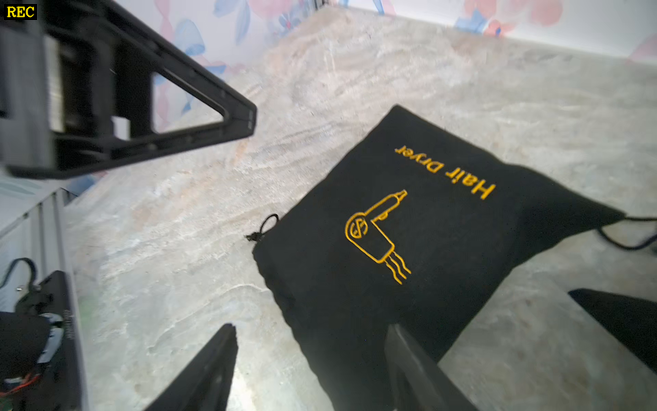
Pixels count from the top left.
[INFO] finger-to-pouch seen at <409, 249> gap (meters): 0.168
